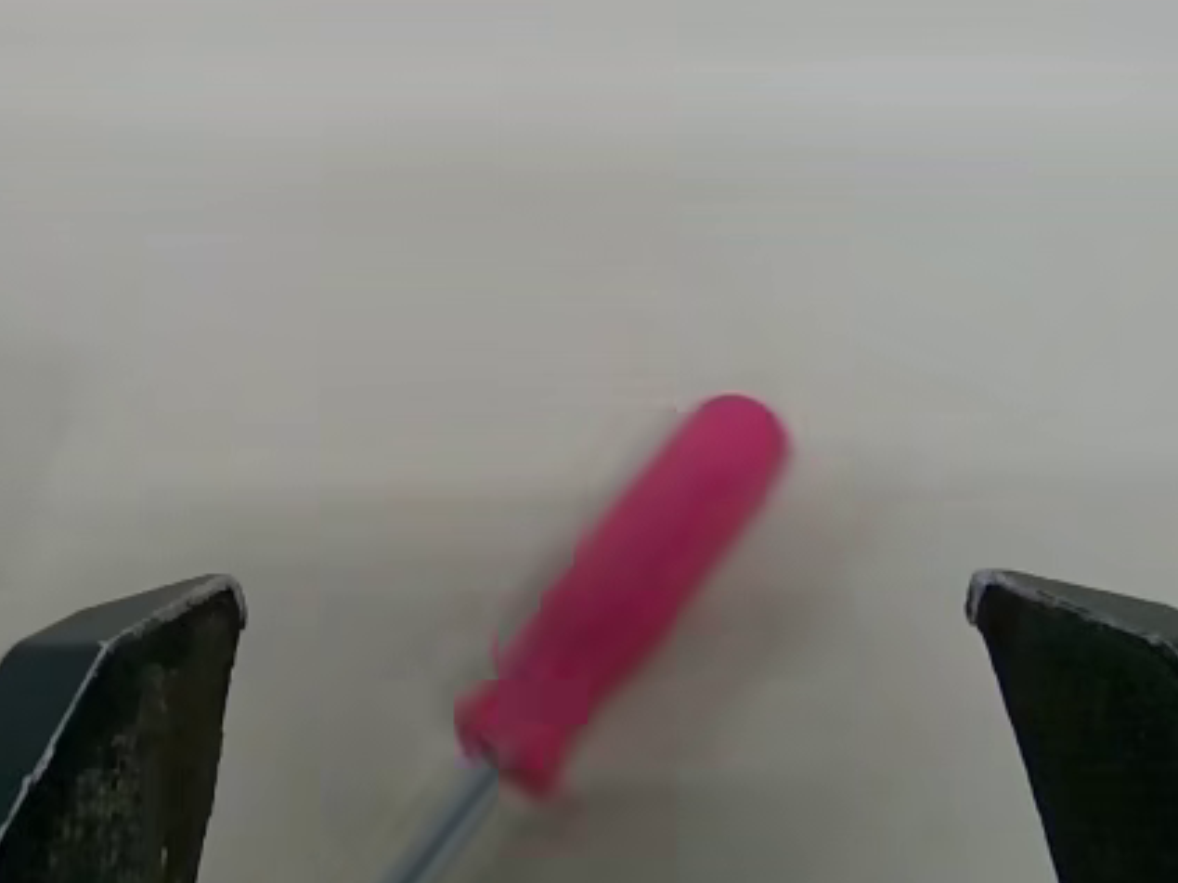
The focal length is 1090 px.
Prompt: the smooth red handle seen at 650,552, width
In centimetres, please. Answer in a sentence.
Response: In reality, the smooth red handle seen at 650,552 is 2.0cm wide.

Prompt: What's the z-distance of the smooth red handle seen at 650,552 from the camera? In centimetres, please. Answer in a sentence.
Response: The smooth red handle seen at 650,552 is at a depth of 18.5cm.

